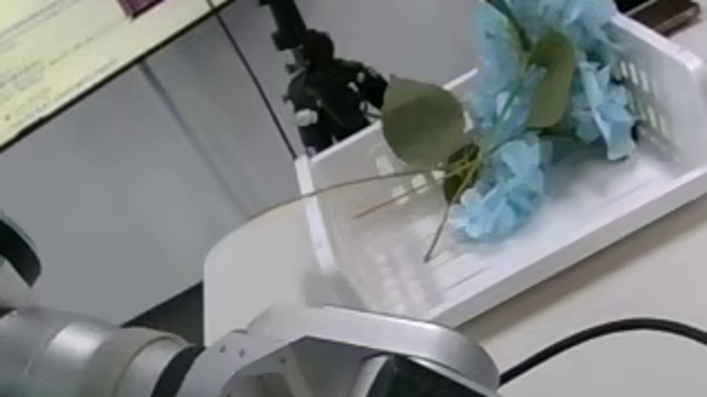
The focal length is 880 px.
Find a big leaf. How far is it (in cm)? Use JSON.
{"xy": [415, 123], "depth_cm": 92.9}
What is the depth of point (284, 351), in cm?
39.1
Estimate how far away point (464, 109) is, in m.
0.928
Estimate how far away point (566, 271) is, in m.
0.787
